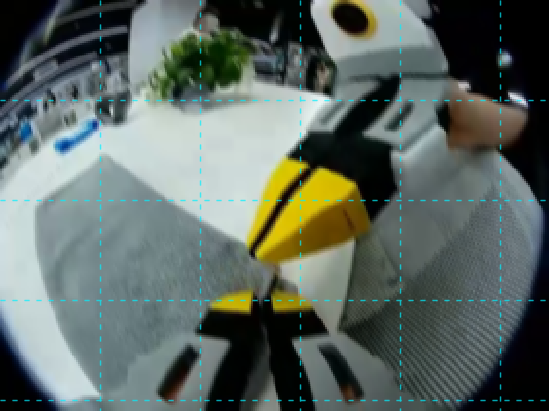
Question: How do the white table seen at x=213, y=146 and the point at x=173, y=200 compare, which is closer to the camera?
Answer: point at x=173, y=200

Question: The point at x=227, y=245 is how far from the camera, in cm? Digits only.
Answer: 14.2

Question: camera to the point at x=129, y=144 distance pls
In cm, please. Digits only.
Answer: 27.4

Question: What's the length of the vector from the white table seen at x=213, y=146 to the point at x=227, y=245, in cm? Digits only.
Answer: 21.0

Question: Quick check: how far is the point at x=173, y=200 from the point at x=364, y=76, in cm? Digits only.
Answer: 21.4

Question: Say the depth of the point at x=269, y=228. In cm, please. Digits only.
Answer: 8.4

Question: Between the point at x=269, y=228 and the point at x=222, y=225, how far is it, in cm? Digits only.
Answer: 10.0

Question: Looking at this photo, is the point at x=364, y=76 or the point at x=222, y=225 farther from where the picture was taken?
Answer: point at x=222, y=225

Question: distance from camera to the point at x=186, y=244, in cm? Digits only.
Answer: 13.5

